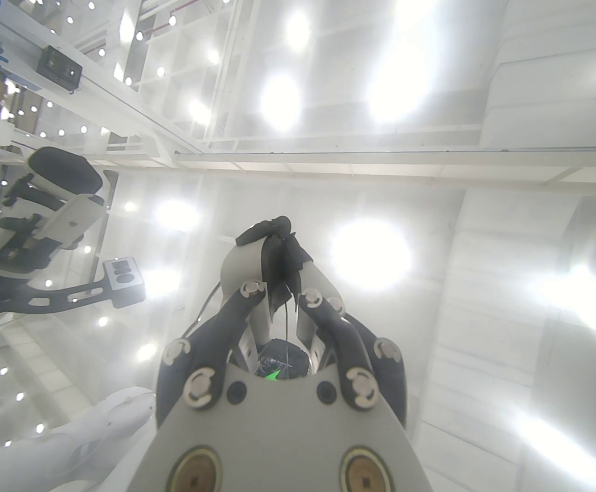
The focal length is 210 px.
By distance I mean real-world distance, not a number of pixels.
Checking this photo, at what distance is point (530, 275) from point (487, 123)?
1.98 m

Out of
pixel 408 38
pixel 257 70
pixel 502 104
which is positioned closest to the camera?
pixel 502 104

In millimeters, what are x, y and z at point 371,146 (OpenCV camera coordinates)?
(1312, -1500, 3197)

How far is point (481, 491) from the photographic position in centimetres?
242.0

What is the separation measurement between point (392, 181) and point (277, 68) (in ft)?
9.65

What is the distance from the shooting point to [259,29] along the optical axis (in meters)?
3.90

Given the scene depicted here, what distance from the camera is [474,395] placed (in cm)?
260.7

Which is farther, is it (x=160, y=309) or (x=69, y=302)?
(x=160, y=309)

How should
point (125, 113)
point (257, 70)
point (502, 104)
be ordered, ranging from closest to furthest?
1. point (502, 104)
2. point (257, 70)
3. point (125, 113)

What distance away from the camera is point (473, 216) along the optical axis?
9.372 feet

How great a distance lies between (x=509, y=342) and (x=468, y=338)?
393mm

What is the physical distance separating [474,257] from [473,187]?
982 millimetres

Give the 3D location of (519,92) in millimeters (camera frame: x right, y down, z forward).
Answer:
(2825, -1837, 2517)

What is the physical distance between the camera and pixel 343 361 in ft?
0.23

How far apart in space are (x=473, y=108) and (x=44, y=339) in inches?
378.69

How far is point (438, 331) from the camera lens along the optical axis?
2846 millimetres

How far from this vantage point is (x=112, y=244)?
5557 mm

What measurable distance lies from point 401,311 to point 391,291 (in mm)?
301

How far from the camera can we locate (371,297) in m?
3.25

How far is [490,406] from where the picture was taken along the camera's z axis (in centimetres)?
253.0

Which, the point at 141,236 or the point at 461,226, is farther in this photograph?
the point at 141,236

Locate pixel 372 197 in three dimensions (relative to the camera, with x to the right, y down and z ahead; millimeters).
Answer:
(1422, -778, 3425)

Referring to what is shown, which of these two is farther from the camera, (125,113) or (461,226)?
(125,113)
